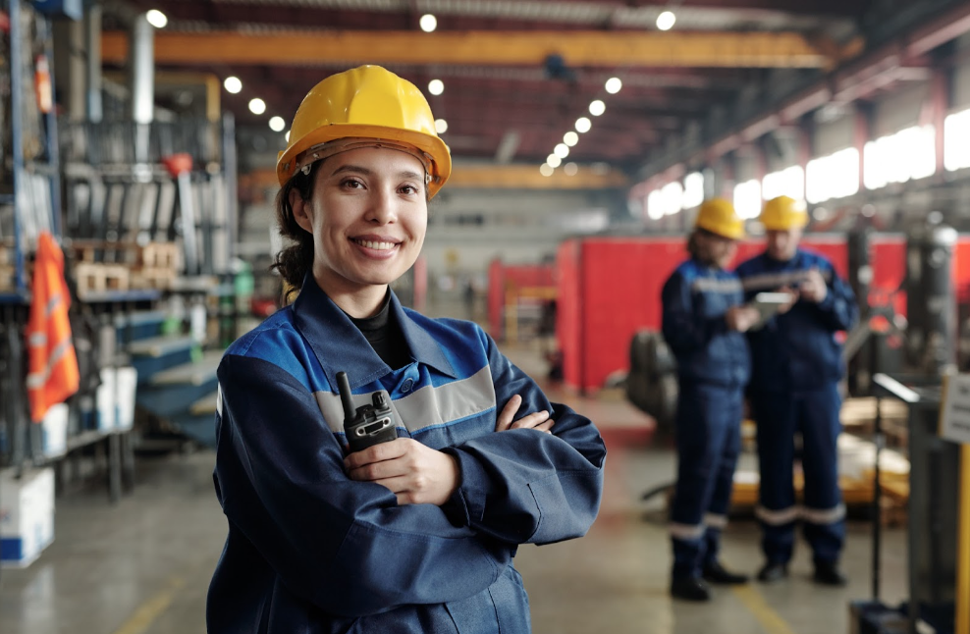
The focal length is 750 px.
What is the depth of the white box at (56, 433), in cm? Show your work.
Opposite edges: (55, 404), (53, 457)
Physical span ≈ 35.1 cm
Apparent span = sqrt((55 - 53)^2 + (457 - 404)^2) = 53 px
Depth = focal length * physical span / apparent span = 750 * 35.1 / 53 = 496.7 cm
